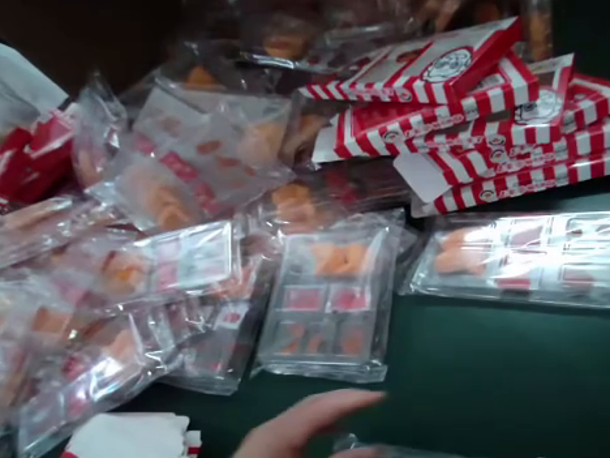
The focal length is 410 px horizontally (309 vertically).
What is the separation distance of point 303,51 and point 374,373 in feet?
1.92

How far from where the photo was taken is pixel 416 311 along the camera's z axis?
357 millimetres

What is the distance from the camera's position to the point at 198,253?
55.3 cm

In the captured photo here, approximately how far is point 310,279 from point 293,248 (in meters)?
0.07

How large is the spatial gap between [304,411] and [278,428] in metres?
0.02

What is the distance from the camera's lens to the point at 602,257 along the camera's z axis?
334 millimetres

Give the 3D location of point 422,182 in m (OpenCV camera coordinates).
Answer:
(0.144, -0.074, 0.507)

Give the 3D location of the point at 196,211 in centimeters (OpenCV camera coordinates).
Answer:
(-13.5, -2.5, 58.7)

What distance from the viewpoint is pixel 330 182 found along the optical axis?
58.5 centimetres

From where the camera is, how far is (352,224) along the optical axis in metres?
0.49

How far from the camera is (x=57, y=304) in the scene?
1.756 feet

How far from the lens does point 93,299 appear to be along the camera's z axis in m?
0.54

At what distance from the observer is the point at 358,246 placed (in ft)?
1.50

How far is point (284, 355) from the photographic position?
401 mm

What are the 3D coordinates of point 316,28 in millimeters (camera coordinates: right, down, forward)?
(27, -371, 697)
